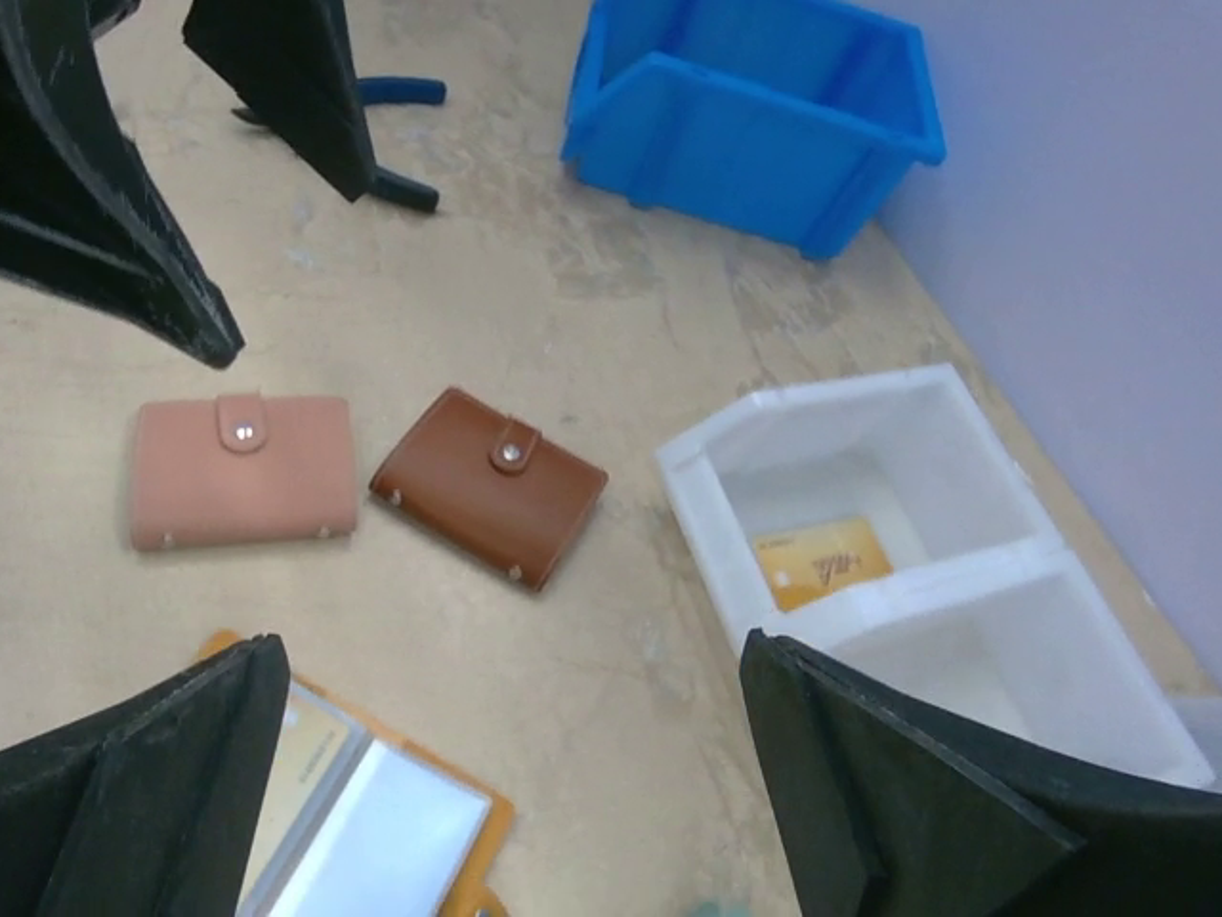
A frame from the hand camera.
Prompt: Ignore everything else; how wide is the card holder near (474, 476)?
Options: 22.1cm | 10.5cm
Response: 10.5cm

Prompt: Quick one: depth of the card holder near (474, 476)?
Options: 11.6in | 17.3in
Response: 17.3in

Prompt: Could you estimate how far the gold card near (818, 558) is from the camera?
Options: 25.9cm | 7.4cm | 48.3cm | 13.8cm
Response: 48.3cm

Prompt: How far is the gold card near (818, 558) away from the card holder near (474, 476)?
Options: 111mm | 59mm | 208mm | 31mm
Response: 208mm

